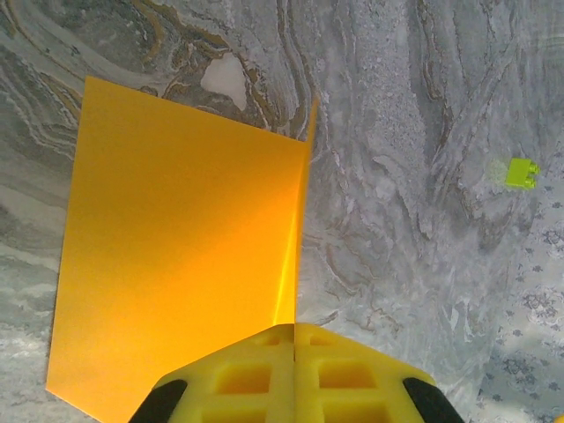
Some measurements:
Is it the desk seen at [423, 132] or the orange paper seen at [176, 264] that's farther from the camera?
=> Looks like the desk.
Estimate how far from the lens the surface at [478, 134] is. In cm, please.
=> Approximately 31.7 cm.
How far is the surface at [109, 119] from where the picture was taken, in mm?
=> The depth is 107 mm.
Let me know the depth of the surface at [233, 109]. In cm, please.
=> 13.8 cm, roughly.
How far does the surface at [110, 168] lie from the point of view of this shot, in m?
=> It's 0.109 m away.
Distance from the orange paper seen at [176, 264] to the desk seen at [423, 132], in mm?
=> roughly 198 mm
